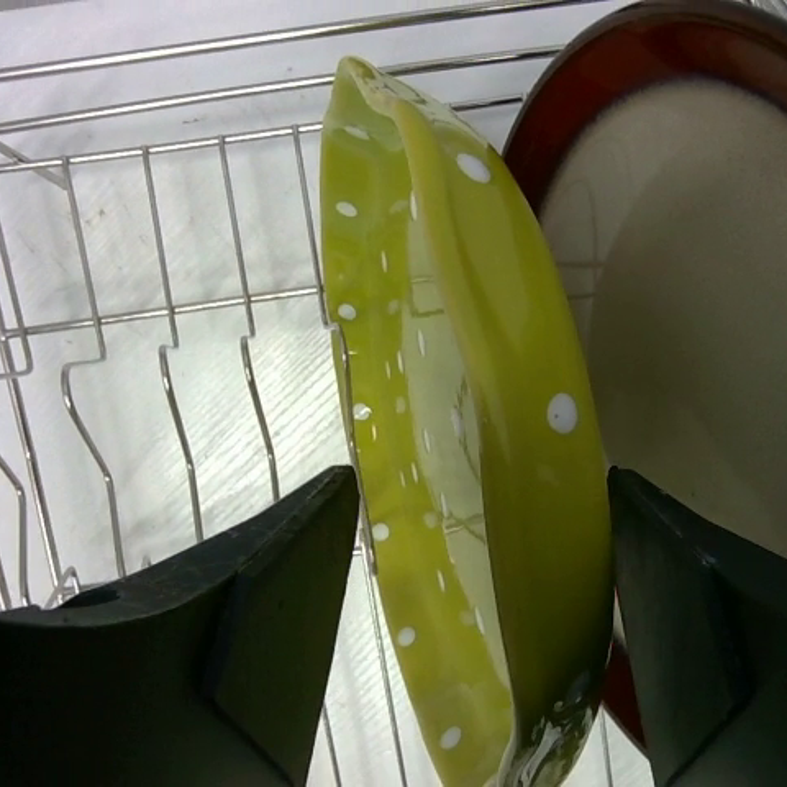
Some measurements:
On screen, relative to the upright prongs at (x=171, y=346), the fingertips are lower.
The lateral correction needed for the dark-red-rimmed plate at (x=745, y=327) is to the right.
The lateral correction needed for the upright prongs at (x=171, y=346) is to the left.
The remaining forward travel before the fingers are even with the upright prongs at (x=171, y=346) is 12 cm.
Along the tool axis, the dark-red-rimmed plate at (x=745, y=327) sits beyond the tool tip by 2 cm.
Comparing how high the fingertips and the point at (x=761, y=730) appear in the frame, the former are higher.
